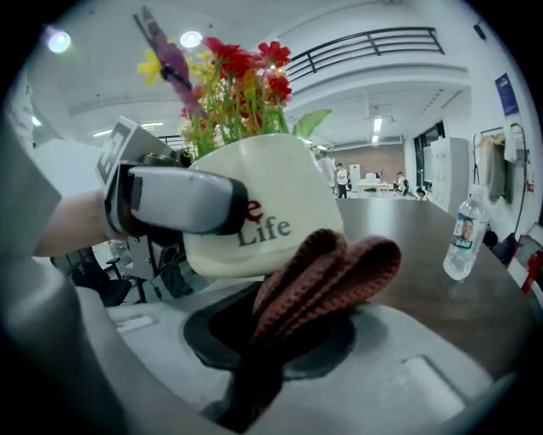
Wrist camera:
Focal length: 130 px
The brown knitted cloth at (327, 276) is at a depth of 5.8 cm.
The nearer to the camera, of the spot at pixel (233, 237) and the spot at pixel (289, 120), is the spot at pixel (233, 237).
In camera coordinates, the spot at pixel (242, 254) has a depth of 6.1 cm.
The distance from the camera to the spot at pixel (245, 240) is 6.1 cm.
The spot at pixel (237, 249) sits 6.1 cm from the camera.
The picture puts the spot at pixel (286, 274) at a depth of 6.7 cm.
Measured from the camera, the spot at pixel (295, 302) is 5.9 cm away.
